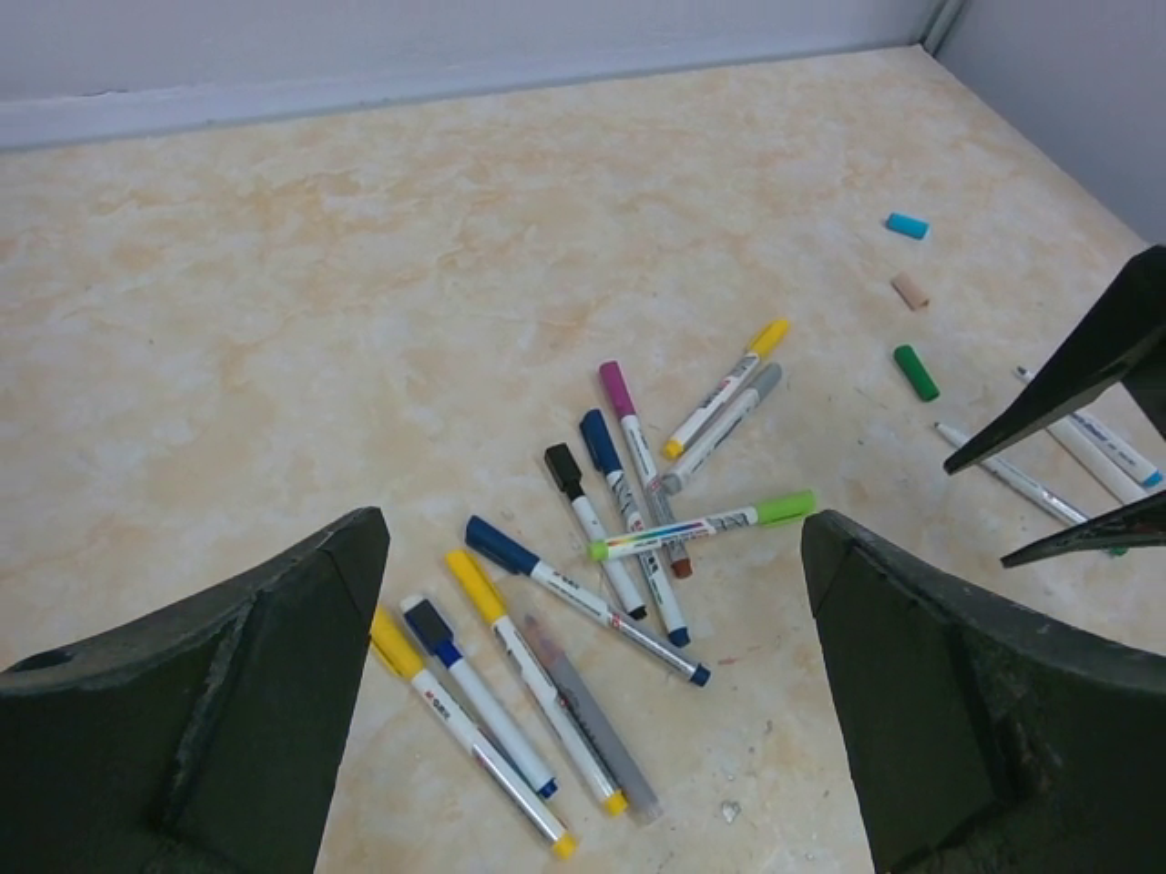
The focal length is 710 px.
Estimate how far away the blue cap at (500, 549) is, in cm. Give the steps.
Real span: about 3.9 cm
Opposite edges: (467, 527), (530, 569)
Span in the image = sqrt((530 - 467)^2 + (569 - 527)^2) = 76 px
Depth = focal length * real span / span in the image = 710 * 3.9 / 76 = 36.4 cm
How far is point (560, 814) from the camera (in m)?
0.305
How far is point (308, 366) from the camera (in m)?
0.410
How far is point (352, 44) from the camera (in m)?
0.537
